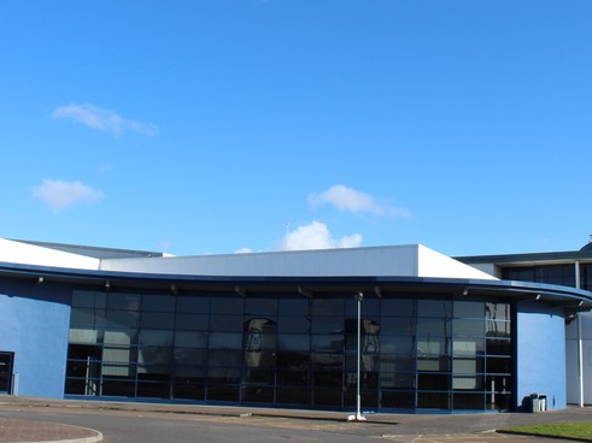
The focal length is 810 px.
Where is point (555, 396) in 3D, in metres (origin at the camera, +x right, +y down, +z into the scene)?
(12.39, 8.38, 38.43)

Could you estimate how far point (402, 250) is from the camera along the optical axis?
39.4 meters

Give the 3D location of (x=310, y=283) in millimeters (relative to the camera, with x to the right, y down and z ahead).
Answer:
(645, 2736, 35674)

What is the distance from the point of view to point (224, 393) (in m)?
37.2

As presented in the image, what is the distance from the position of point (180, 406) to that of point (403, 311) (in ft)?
34.4

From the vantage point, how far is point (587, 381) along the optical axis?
44706 mm

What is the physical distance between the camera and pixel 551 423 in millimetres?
28042

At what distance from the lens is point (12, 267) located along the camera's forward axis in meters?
35.4

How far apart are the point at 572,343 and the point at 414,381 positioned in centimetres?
1480

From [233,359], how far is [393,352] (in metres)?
7.41

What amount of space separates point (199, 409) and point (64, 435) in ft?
49.1

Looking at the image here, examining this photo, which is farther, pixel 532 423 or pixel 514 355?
pixel 514 355

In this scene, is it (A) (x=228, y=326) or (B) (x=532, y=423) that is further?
(A) (x=228, y=326)

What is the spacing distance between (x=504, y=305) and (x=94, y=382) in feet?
62.8

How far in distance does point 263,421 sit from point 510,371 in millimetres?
13336

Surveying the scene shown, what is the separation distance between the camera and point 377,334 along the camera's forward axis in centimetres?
3570

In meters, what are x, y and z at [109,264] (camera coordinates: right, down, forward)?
(-10.84, 2.48, 47.34)

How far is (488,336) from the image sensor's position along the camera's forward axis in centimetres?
3584

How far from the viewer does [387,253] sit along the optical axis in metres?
39.9

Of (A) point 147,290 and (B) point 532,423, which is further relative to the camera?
(A) point 147,290

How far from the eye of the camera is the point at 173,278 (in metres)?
36.8
